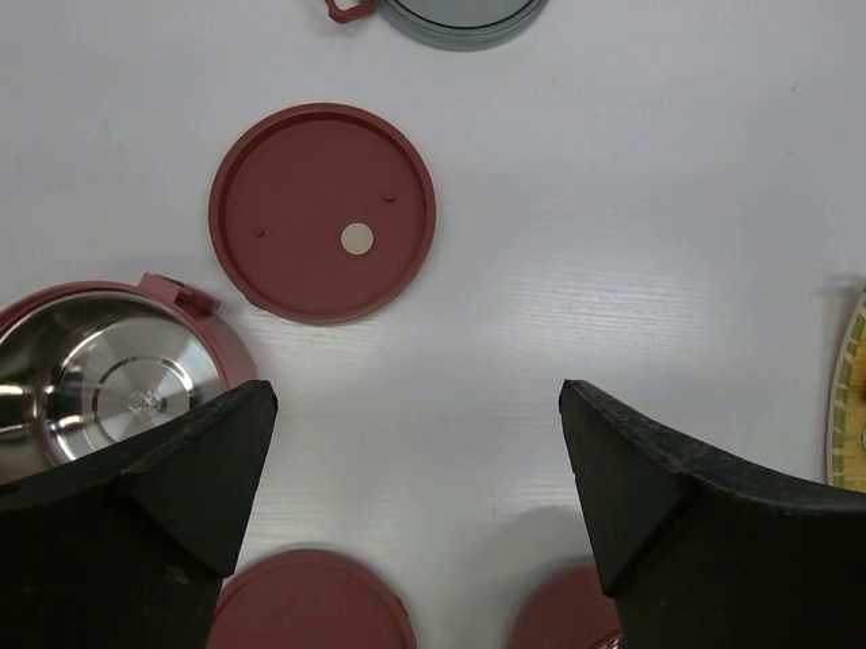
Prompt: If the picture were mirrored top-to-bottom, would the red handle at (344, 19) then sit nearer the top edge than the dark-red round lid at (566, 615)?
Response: no

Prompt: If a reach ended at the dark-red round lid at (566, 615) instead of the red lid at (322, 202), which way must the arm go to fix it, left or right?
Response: left

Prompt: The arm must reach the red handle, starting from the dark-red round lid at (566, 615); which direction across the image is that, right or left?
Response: left

